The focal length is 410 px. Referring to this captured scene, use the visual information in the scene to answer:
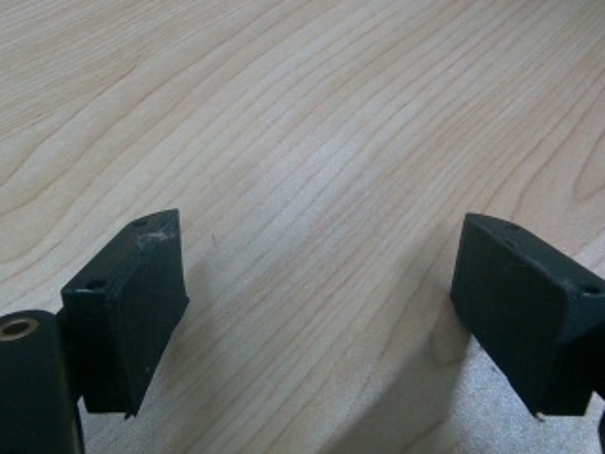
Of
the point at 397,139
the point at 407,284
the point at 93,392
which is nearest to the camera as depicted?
the point at 93,392

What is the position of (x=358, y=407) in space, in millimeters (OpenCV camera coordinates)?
(13, 42, 96)

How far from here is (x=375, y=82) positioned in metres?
0.14

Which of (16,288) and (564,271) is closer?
(564,271)

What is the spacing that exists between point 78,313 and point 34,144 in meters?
0.09

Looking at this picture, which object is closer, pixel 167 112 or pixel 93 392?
pixel 93 392

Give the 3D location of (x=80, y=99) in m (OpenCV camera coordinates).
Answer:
(-0.075, -0.043, 0.134)

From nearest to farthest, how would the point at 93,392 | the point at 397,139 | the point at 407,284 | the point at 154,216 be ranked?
the point at 93,392 < the point at 154,216 < the point at 407,284 < the point at 397,139

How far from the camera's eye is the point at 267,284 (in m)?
0.11

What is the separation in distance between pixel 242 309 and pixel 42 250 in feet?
0.19

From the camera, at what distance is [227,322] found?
103mm

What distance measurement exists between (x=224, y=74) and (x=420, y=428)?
0.401 feet

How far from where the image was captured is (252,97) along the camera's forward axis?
137 mm

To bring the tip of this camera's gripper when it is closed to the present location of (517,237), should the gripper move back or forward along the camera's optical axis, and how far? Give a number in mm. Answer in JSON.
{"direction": "back", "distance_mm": 36}

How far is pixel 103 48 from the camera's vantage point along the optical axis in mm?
146

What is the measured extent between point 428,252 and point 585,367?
0.176 feet

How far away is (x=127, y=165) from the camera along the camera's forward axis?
0.404ft

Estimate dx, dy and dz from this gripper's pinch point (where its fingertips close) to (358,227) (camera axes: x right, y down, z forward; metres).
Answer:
(0.012, -0.007, 0.003)

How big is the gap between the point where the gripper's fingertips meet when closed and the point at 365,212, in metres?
0.02

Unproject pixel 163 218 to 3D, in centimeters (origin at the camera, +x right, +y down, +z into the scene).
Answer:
(-2.9, -0.2, 8.5)

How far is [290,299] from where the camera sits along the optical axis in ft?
0.35

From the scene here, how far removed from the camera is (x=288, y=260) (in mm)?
112

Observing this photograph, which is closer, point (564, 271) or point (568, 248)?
point (564, 271)

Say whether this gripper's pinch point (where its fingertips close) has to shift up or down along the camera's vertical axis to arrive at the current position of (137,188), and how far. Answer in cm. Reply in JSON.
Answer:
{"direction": "up", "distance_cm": 1.9}

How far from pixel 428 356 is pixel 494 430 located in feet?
0.07

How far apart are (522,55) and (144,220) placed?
14.3cm

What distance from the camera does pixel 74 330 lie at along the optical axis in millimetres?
59
